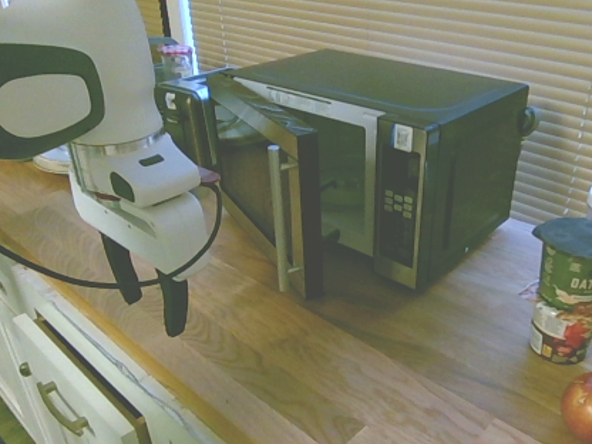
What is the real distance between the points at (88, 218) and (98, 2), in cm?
24.6
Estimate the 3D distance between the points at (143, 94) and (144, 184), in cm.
8.1
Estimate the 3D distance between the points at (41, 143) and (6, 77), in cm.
5.2
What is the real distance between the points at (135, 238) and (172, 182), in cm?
8.9
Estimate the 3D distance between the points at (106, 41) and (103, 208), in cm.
18.2
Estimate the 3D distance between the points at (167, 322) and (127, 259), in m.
0.095
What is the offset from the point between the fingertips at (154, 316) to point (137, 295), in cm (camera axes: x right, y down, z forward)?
-2.7, -2.2, 2.1
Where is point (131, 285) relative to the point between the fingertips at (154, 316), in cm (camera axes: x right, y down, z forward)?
-3.0, -3.4, 1.1
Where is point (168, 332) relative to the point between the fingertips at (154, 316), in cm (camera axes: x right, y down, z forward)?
2.8, 1.2, -3.7
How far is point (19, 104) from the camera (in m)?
0.405
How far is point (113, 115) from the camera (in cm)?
48.0
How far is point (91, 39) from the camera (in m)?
0.445
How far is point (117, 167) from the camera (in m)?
0.490
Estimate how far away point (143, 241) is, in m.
0.538
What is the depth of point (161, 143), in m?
0.525
